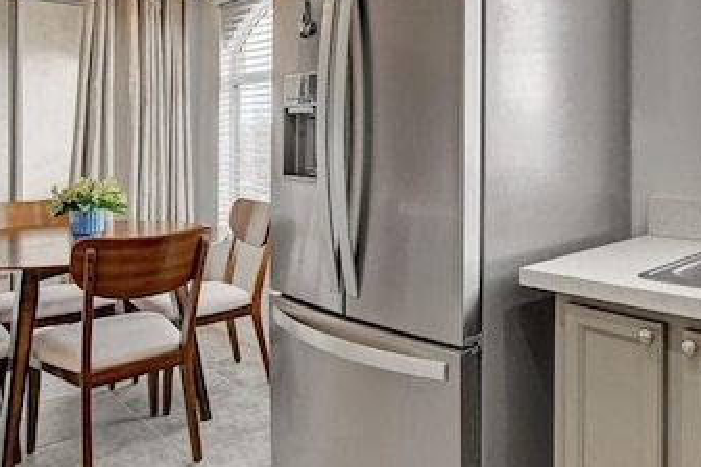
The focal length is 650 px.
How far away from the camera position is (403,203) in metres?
1.60

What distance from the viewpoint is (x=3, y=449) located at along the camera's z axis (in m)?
2.54

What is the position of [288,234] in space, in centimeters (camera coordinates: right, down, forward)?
(-17, 0, 198)

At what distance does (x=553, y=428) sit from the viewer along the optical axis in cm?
165

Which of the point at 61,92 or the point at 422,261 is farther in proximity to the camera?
the point at 61,92

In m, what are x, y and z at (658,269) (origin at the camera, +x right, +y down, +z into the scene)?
(0.73, 0.09, 1.46)

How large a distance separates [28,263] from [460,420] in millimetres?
1719

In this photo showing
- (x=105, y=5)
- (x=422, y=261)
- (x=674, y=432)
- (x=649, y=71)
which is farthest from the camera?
(x=105, y=5)

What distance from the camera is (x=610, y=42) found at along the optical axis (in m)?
1.86

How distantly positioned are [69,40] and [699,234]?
3.93 metres

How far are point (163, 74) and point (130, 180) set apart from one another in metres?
0.73

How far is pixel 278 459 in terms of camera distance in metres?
2.16

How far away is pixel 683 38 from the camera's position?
1.84 m

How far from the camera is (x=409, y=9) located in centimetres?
153

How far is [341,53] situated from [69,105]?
3220mm

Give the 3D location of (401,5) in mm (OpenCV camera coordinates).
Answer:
(127, -565, 1544)

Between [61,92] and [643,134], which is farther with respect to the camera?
[61,92]

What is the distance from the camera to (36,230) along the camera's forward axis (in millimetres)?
3372

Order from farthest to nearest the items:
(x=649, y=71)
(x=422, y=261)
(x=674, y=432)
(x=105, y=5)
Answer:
(x=105, y=5) > (x=649, y=71) > (x=422, y=261) > (x=674, y=432)

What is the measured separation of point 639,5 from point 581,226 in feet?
2.56

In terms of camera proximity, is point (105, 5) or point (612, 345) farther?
point (105, 5)

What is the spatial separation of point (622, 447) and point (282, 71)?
4.41 ft

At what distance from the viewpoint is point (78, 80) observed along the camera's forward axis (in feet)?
14.1
